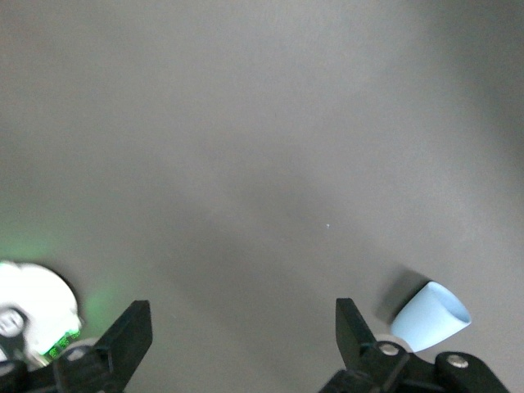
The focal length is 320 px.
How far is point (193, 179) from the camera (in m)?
0.50
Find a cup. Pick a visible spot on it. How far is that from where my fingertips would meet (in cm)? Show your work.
Where the fingertips would meet: pixel (244, 320), depth ≈ 16.4 cm
Cup: pixel (434, 315), depth ≈ 49.1 cm
Forward = object depth − fingertip depth = 49.1 − 16.4 = 32.7 cm
Right of the fingertips ≈ 27.5 cm
Down from the fingertips ≈ 11.8 cm
Total distance = √(forward² + right² + down²) = √(32.7² + 27.5² + 11.8²) = 44.3 cm
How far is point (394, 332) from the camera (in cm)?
55.7
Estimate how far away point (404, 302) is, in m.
0.54
